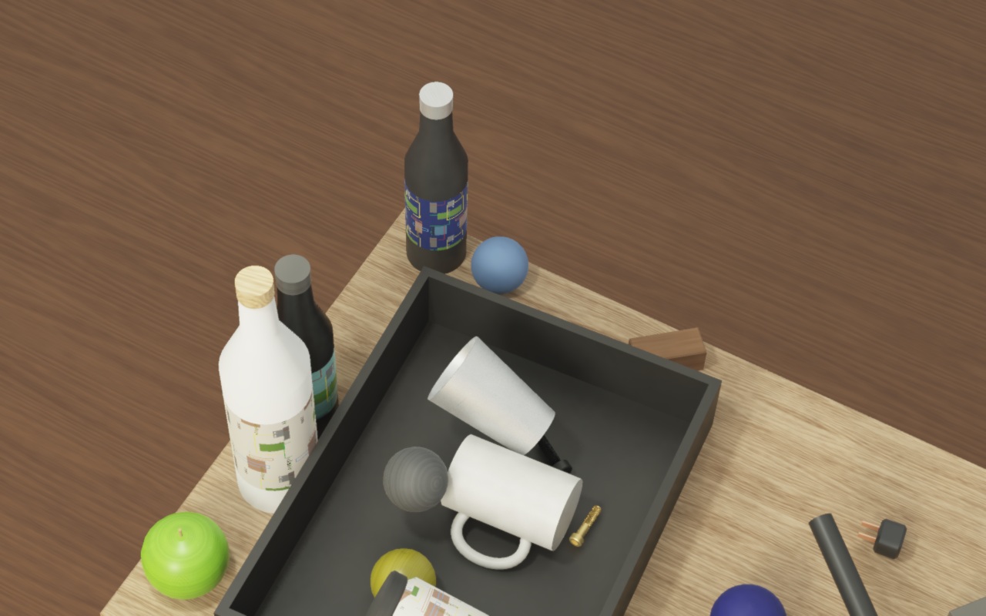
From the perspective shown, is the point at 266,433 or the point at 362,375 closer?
the point at 266,433

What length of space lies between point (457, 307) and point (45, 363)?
130.3 centimetres

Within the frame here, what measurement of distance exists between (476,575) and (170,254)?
1499 millimetres

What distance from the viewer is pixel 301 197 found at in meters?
3.163

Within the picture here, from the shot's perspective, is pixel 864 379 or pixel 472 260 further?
pixel 864 379

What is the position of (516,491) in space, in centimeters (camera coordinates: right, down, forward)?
(2.0, 16.0, 168.2)

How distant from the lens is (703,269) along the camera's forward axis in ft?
10.156

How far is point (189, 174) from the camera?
10.453ft

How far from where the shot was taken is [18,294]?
303.6 centimetres

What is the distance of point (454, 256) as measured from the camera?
74.61 inches

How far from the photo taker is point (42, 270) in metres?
3.064

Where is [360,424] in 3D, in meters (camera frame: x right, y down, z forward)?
(-0.122, 0.107, 1.782)

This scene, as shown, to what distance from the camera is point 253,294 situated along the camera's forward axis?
59.79 inches

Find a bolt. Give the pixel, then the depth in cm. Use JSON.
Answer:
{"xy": [554, 456], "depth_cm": 177.0}

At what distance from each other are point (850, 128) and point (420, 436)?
1683 mm

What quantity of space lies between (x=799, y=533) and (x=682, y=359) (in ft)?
0.654

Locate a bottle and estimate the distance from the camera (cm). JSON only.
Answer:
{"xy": [436, 186], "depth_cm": 179.8}

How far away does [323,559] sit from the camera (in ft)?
5.639

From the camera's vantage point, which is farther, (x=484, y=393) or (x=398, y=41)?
(x=398, y=41)
